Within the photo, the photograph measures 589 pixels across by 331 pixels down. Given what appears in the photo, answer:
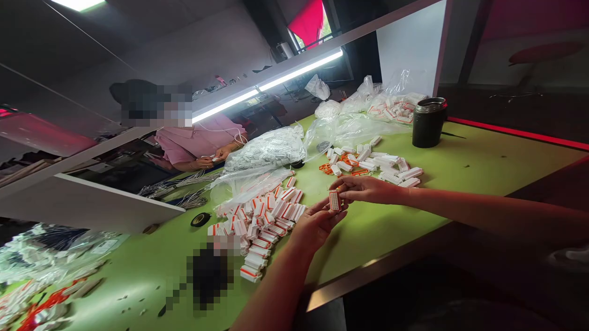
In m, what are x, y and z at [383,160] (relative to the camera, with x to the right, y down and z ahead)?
(0.234, -0.017, 0.367)

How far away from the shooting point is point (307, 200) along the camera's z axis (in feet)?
1.42

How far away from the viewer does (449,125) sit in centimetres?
39.2

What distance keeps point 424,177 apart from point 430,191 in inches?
5.80

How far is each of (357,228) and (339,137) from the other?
1.094ft

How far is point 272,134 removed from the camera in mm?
640

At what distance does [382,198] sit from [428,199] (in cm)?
6.6

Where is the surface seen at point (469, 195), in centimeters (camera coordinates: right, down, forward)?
(24.6, 5.7, 17.4)

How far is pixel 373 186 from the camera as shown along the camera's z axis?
246mm

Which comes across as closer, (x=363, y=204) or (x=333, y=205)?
(x=333, y=205)

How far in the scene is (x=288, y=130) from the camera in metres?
0.70

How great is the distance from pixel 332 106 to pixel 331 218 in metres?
0.70

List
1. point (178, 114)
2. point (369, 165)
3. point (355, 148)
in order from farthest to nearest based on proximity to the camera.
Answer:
1. point (178, 114)
2. point (355, 148)
3. point (369, 165)

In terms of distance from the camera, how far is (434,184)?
0.29m

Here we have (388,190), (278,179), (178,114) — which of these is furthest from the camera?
(178,114)

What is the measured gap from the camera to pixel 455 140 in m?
0.34

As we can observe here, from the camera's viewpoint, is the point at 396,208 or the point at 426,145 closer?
the point at 396,208

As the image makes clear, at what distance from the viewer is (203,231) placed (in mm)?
563

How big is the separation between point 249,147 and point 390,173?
522 mm

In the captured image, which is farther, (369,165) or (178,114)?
(178,114)

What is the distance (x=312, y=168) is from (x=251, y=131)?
3553 millimetres

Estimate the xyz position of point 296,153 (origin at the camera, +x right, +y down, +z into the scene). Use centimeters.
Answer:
(1.0, -5.8, 56.3)

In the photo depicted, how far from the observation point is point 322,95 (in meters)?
0.76
